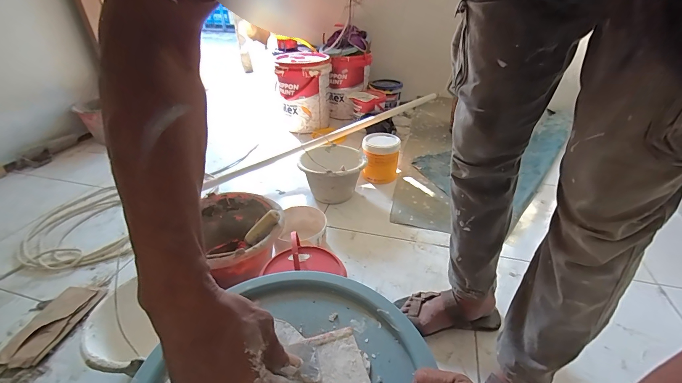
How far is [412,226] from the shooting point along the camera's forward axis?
3.626ft

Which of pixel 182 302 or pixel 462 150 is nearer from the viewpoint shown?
pixel 182 302

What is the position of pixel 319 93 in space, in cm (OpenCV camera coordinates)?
(-11.8, -54.7, 175.0)

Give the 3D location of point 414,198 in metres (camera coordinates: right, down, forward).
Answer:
(0.290, 0.027, 1.241)

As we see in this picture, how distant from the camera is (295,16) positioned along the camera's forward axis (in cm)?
191.8

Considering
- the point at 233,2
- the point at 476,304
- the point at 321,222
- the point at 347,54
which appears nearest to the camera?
the point at 476,304

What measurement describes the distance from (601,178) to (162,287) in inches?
19.14

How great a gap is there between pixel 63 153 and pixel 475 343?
2.051 m

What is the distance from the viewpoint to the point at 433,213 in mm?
1157

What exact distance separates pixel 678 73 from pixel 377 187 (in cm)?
104.5

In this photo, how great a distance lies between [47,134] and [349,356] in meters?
2.057

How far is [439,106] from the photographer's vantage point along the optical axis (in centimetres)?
214.8

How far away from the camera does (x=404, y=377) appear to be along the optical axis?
1.041 feet

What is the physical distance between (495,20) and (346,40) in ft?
5.070

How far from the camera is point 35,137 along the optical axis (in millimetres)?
1579

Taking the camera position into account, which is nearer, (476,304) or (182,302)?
(182,302)

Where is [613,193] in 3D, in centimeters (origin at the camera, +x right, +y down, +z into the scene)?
(32.8, 0.2, 37.9)

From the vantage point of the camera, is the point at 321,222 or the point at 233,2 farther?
the point at 233,2

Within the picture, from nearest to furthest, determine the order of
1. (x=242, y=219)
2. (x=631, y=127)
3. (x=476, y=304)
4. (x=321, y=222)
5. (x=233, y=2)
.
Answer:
1. (x=631, y=127)
2. (x=476, y=304)
3. (x=242, y=219)
4. (x=321, y=222)
5. (x=233, y=2)

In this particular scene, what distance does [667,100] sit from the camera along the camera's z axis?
343 millimetres

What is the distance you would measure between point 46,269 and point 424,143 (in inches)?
63.50

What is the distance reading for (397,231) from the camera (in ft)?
3.559

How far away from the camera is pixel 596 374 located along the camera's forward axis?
68.4 centimetres
